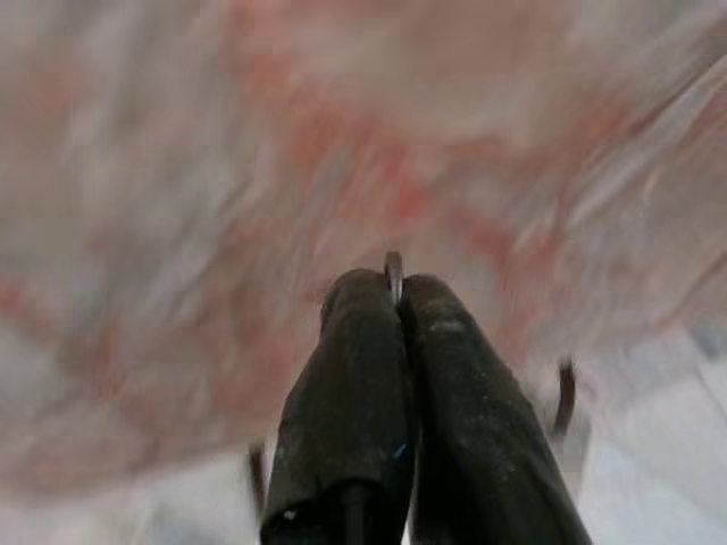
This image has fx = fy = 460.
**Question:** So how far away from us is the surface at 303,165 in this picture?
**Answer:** 22.4 cm.

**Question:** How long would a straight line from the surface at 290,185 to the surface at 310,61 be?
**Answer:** 6.4 cm.

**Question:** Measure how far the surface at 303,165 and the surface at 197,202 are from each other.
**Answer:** 5.5 cm.

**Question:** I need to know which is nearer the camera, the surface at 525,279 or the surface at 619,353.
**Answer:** The surface at 525,279.

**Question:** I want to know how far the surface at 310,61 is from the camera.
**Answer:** 18.4 cm.

